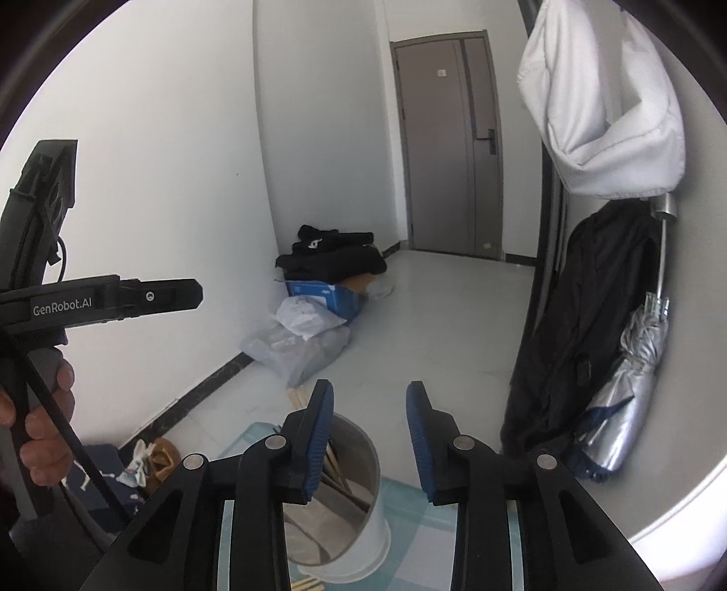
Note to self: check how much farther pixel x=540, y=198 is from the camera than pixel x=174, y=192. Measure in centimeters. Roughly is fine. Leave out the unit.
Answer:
95
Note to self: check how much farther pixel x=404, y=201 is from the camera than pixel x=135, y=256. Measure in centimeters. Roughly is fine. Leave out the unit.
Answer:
160
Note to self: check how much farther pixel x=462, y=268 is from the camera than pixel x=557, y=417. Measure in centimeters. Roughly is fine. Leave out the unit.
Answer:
173
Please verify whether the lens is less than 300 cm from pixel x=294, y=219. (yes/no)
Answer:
yes
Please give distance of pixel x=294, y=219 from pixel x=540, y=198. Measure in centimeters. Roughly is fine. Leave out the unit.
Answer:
177
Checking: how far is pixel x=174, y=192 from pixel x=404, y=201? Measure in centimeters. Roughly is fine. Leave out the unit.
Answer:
190
